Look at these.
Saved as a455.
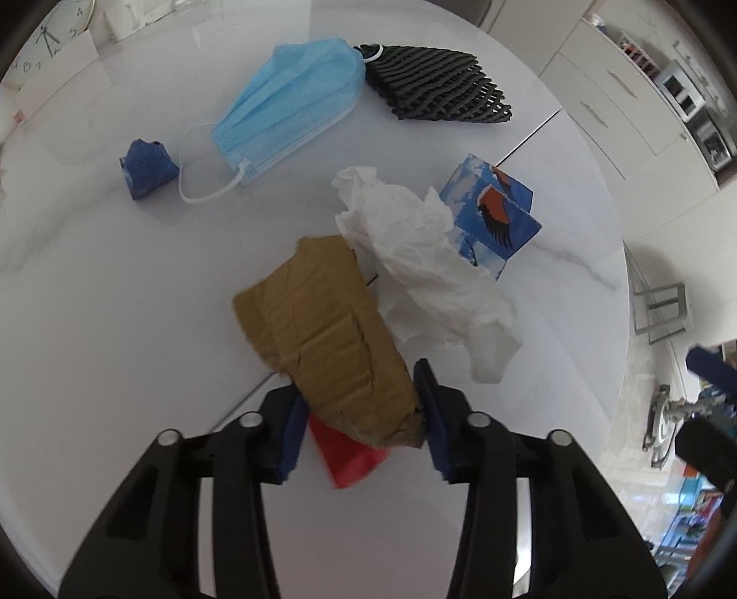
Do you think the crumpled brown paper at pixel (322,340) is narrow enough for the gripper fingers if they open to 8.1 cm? yes
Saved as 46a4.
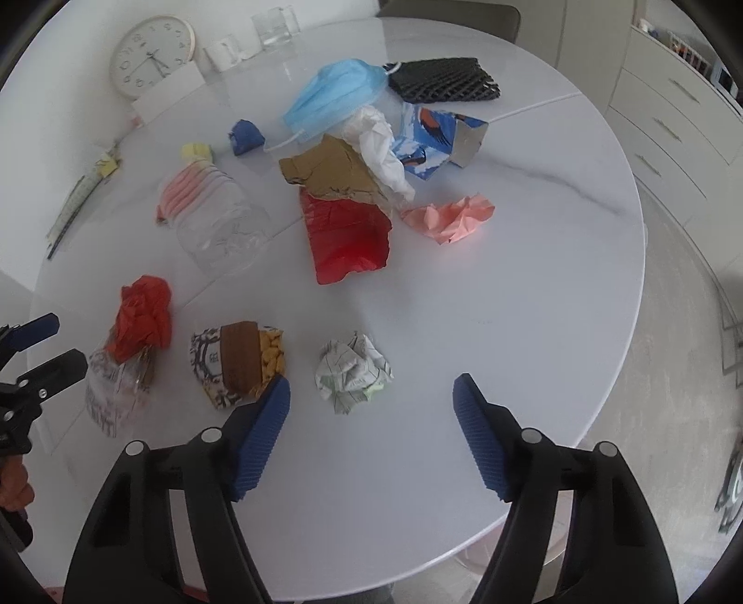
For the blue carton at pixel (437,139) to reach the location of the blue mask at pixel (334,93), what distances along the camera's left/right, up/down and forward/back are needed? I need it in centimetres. left 8.4; up 9.1; forward 4.8
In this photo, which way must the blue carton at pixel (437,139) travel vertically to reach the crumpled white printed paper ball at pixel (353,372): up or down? down
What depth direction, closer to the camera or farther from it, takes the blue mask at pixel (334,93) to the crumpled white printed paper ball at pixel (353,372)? closer
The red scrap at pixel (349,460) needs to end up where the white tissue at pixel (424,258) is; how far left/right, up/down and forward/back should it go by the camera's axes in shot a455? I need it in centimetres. right 2.5; up 8.0; back 1.6
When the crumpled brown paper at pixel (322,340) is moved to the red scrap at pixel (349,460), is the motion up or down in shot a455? down
